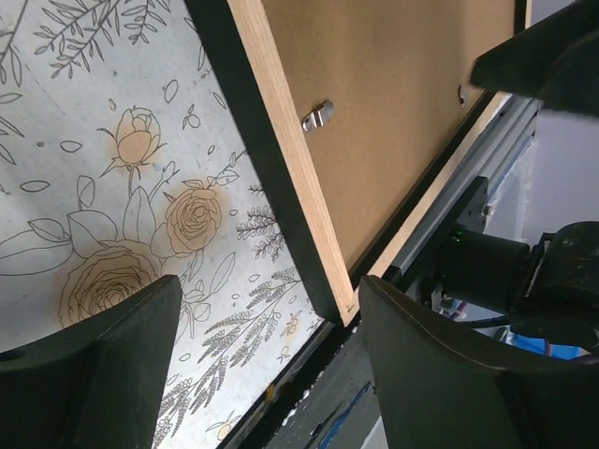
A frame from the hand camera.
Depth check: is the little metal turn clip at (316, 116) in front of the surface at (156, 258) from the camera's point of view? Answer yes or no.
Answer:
No.
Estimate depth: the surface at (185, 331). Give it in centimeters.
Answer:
16.6 cm from the camera.
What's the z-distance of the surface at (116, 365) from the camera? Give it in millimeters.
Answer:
It's about 85 mm away.
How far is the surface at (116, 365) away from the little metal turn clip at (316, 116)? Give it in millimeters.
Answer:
It's about 136 mm.
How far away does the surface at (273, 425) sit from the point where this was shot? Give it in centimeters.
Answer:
I'd say 23.5 cm.
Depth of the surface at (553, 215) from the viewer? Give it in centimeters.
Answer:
Roughly 63.1 cm from the viewpoint.
